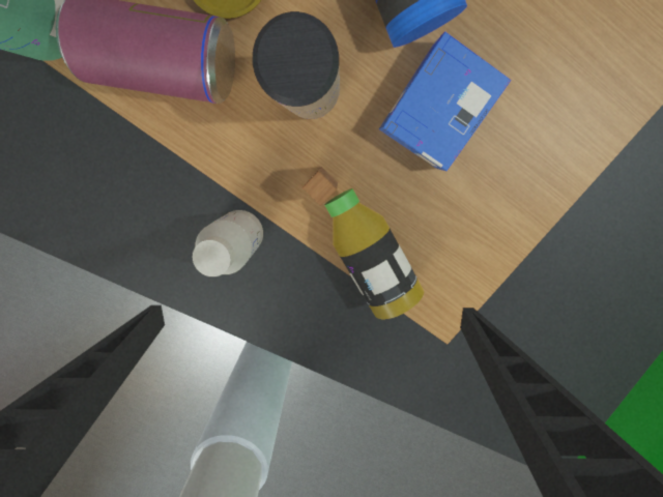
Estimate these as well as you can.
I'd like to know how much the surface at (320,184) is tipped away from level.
~1°
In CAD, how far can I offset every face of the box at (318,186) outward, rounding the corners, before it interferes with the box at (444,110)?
~0.062 m
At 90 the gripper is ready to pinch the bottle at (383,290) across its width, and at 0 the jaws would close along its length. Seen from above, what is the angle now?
~60°
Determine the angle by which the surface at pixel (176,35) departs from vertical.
~74°
